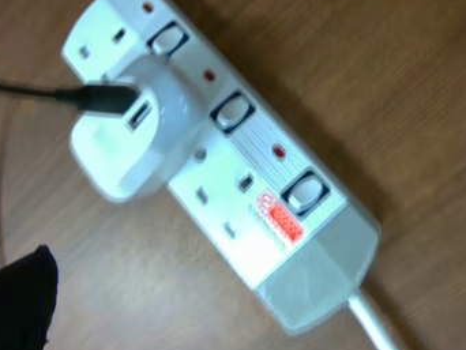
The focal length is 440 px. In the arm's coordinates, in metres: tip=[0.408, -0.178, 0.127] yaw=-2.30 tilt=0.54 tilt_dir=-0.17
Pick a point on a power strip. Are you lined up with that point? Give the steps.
Power strip: pixel (290, 229)
Spot straight below the gripper: (348, 192)
Error right in the image ≈ -0.026 m
Error up in the image ≈ -0.018 m
Image right, in the arm's axes = (cos(yaw), sin(yaw)) = (cos(-2.30), sin(-2.30)) = (-0.666, -0.746)
Image up, in the arm's axes = (-sin(yaw), cos(yaw)) = (0.746, -0.666)
Move = error right × image right + error up × image up = -0.026 × (-0.666, -0.746) + (-0.018) × (0.746, -0.666) = (0.004, 0.031) m
Goal = tip + move = (0.408, -0.178) + (0.004, 0.031) = (0.412, -0.147) m
Length of the move = √(0.004² + 0.031²) = 0.031 m
Lined up (within 0.02 m)? 0.031 ≥ 0.02, so no
